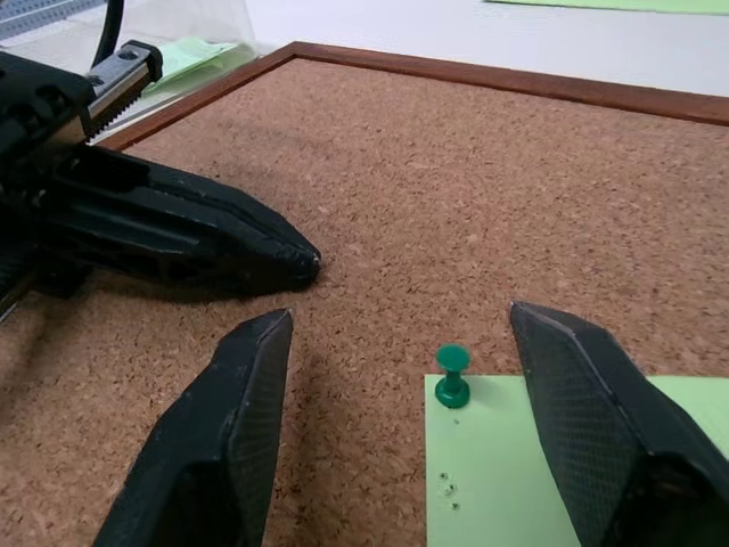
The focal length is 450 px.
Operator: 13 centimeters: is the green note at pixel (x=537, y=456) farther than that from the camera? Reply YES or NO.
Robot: NO
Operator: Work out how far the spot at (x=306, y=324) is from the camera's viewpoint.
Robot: About 12.1 centimeters
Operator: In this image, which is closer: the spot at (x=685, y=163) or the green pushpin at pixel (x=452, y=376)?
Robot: The green pushpin at pixel (x=452, y=376)
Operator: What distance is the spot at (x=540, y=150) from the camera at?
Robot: About 16.3 centimeters
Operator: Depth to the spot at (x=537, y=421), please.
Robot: About 9.3 centimeters
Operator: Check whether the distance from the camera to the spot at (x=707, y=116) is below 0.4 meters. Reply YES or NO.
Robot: YES
